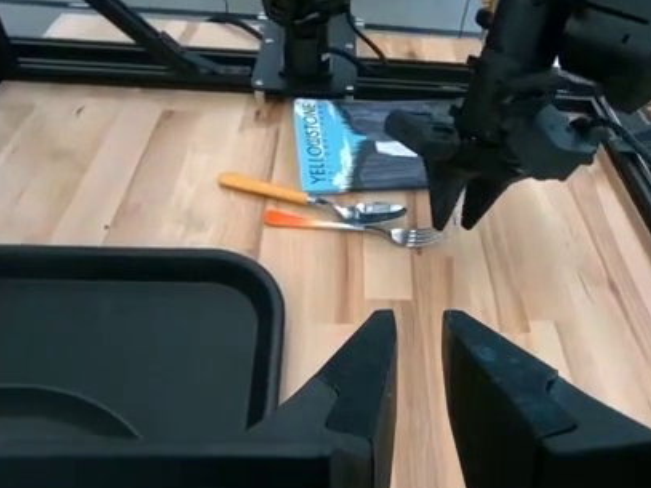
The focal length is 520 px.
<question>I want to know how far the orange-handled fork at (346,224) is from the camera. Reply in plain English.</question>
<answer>The orange-handled fork at (346,224) is at a depth of 0.501 meters.</answer>
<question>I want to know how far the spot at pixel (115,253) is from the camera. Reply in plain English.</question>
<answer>The spot at pixel (115,253) is at a depth of 0.447 meters.</answer>
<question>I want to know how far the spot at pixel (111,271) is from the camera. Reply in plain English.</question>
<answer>The spot at pixel (111,271) is at a depth of 0.449 meters.</answer>
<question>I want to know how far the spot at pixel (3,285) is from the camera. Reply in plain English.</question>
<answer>The spot at pixel (3,285) is at a depth of 0.446 meters.</answer>
